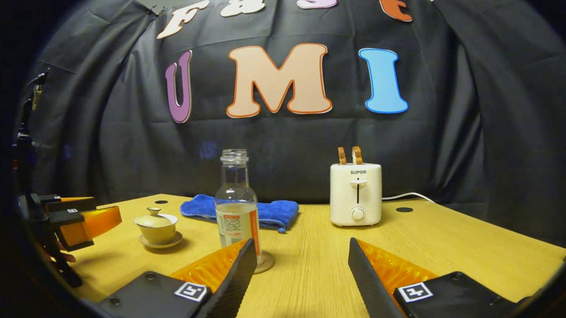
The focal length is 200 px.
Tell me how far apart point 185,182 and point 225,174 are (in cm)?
63.8

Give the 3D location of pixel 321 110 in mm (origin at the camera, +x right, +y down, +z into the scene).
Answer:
(137, -201, 680)

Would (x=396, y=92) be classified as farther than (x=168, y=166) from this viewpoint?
No

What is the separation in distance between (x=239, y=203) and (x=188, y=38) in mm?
1017

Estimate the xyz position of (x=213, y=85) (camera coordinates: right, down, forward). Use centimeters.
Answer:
(-30.1, -34.5, 74.1)

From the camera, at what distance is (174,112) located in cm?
78.3

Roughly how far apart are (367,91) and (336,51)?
0.226 metres

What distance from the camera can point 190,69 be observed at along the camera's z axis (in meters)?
0.755

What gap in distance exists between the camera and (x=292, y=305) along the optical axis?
18.0cm

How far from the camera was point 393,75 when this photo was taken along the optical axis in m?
0.612

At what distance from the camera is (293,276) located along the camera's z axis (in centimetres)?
25.5

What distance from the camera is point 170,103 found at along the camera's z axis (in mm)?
793

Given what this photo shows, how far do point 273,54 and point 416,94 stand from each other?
601 mm

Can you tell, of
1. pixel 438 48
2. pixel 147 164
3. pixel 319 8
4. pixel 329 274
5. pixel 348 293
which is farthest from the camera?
pixel 147 164

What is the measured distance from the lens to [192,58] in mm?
752

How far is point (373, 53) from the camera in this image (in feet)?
2.059

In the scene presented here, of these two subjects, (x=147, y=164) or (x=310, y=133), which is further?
(x=147, y=164)

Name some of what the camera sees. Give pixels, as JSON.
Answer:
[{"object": "small clear coaster", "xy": [265, 264]}]
